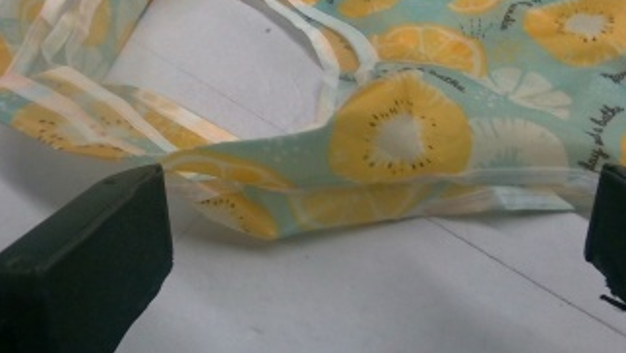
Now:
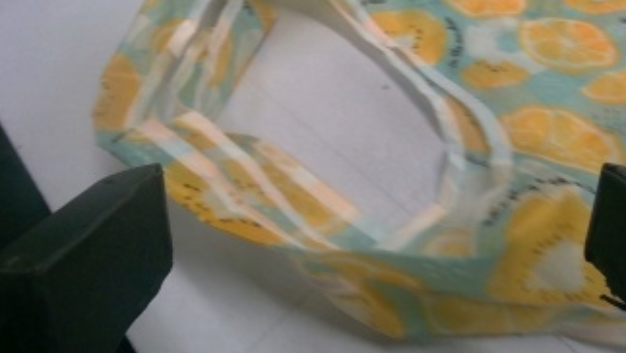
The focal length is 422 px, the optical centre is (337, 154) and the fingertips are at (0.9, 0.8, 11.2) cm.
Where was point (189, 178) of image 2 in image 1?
[45, 115]
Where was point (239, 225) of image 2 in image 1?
[96, 149]
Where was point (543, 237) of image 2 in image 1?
[378, 111]
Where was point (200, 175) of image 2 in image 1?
[57, 112]
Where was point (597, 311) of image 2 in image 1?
[451, 181]
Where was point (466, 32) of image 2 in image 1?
out of view
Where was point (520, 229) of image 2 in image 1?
[354, 105]
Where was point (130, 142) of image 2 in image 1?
out of view
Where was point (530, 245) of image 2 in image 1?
[365, 119]
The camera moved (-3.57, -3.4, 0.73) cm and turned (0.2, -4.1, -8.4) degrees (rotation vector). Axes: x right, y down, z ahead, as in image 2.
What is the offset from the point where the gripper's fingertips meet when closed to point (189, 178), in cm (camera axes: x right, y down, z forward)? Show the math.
Same point in image 1: (45, 115)
Lens distortion: small
Without the rotation = (45, 115) rotated by (-0.2, 4.1, 8.4) degrees = (96, 80)
Parallax in y = 80 − 178 = -98 px
Pixels from centre = 80 − 154 = -74 px
Depth = (focal length × move down − pixels from centre × move ahead) / parallax = (422 × (-3.4) − (-74) × 0.73) / (-98) = (-1434.8 − (-54.02)) / (-98) = -1380.78 / (-98) = 14.1 cm
Right of the camera = (x − centre x) × depth / focal length = (189 − 337) × 14.1 / 422 = -4.9 cm
Down from the camera = (y − centre y) × depth / focal length = (178 − 154) × 14.1 / 422 = 0.8 cm
From the fingertips = (right, down, depth) − fingertips = (-4.9, 0.8, 14.1) − (0.9, 0.8, 11.2) = (-5.8, 0.0, 2.9) cm
Between the fingers? no
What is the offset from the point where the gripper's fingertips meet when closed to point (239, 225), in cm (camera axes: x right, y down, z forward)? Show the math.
Same point in image 1: (96, 149)
Lens distortion: small
Without the rotation = (96, 149) rotated by (-0.2, 4.1, 8.4) degrees = (138, 119)
Parallax in y = 119 − 225 = -106 px
Pixels from centre = 119 − 154 = -35 px
Depth = (focal length × move down − pixels from centre × move ahead) / parallax = (422 × (-3.4) − (-35) × 0.73) / (-106) = (-1434.8 − (-25.55)) / (-106) = -1409.25 / (-106) = 13.3 cm
Right of the camera = (x − centre x) × depth / focal length = (239 − 337) × 13.3 / 422 = -3.1 cm
Down from the camera = (y − centre y) × depth / focal length = (225 − 154) × 13.3 / 422 = 2.2 cm
From the fingertips = (right, down, depth) − fingertips = (-3.1, 2.2, 13.3) − (0.9, 0.8, 11.2) = (-4.0, 1.4, 2.1) cm
Between the fingers? no
